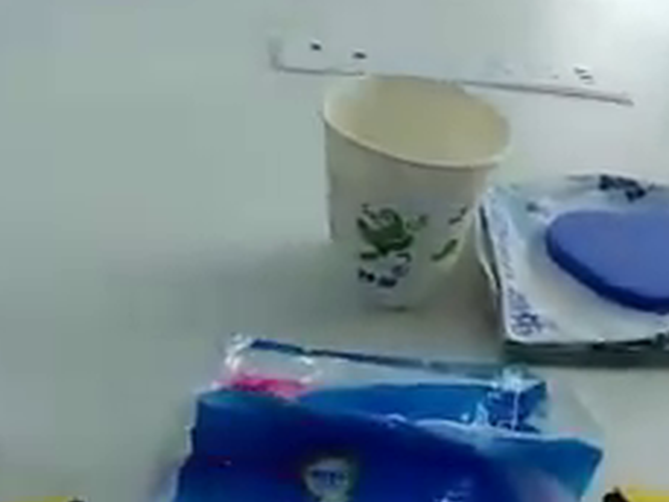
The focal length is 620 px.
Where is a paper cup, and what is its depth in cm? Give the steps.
Location: (451, 144)
Endpoints: (417, 80), (417, 299)
Apparent span = 299 − 80 = 219 px
Real span ≈ 9.2 cm
Distance = focal length × real span / apparent span = 620 × 9.2 / 219 = 26.0 cm
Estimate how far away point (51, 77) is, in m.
0.383
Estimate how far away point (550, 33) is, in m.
0.560
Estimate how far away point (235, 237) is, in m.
0.285
